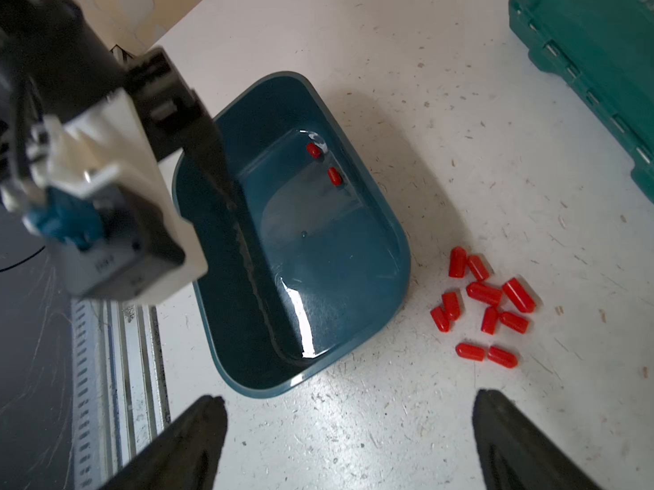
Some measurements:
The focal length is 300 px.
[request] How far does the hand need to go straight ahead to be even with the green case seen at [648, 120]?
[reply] 13 cm.
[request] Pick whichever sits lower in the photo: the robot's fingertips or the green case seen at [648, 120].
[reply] The robot's fingertips.
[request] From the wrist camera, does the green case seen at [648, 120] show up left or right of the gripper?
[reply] Right.
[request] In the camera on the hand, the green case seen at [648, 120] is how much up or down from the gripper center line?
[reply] 7 cm up.
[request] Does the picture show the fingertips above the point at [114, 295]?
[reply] No.
